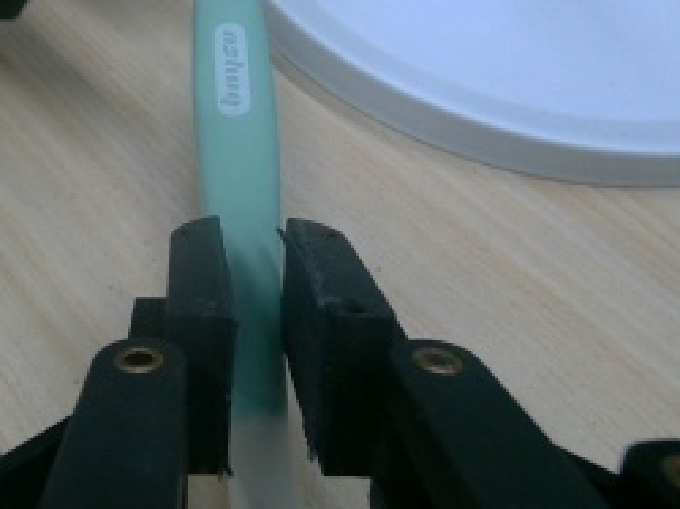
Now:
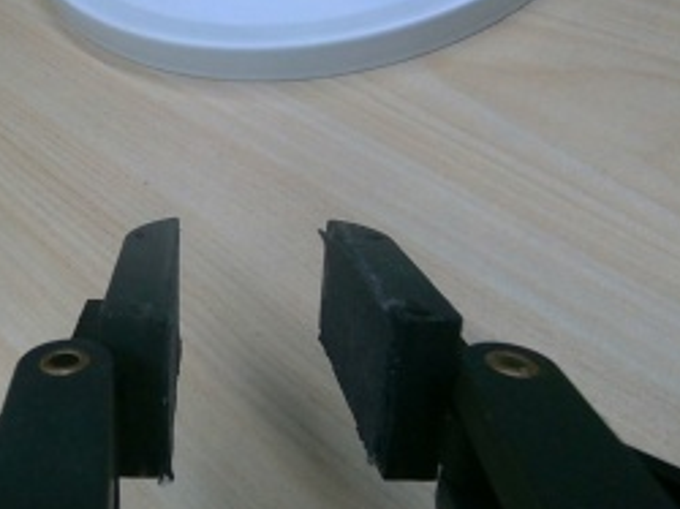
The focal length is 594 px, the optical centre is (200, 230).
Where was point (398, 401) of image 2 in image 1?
on the gripper
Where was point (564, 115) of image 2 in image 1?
out of view
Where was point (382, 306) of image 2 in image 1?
on the gripper
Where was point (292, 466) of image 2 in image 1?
out of view
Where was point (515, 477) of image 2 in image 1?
on the gripper
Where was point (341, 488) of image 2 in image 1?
out of view
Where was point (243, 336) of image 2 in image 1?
hidden
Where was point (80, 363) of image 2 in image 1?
on the gripper
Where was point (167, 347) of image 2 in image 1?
on the gripper
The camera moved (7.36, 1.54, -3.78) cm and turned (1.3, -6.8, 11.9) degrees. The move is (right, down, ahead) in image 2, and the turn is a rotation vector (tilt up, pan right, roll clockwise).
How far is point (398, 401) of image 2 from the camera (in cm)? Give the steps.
In image 1: it moves with the camera, so can't triangulate
Depth ~ 7.1 cm
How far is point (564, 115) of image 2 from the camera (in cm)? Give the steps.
In image 1: out of view, so can't triangulate
Depth ~ 15.1 cm
